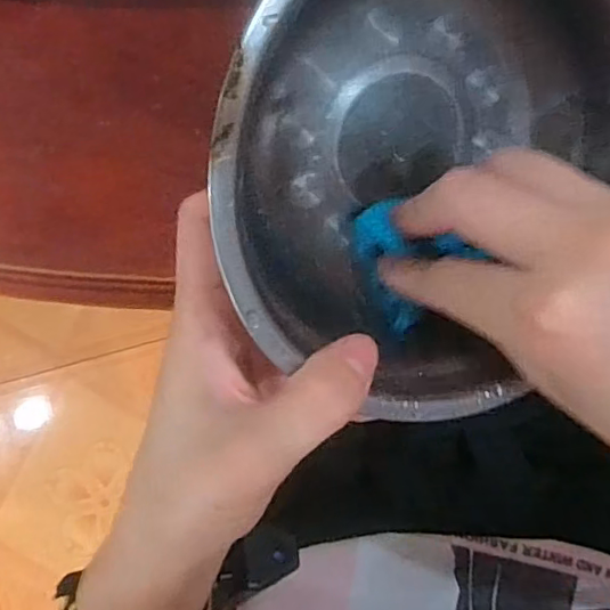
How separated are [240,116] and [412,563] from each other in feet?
1.019

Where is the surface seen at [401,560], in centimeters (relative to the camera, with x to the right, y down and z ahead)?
(5.4, 14.6, 39.0)

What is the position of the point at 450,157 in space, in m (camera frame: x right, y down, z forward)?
(0.055, -0.058, 0.248)

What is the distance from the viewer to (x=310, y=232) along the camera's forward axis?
240mm

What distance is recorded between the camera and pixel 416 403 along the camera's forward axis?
0.220m

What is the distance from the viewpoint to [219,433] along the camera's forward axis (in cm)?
19.7

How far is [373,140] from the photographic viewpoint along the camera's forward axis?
23.5 cm

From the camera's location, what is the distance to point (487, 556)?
38.7 cm

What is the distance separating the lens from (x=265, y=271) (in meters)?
0.200

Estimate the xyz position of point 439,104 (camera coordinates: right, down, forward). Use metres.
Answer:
(0.048, -0.076, 0.237)

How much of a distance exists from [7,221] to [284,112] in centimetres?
15.2

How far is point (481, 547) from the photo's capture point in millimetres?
386

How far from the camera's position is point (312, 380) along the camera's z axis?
0.190 metres

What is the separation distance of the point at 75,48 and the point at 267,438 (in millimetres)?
199

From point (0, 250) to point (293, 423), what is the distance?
0.184 m

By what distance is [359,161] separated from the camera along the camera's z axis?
0.236 m
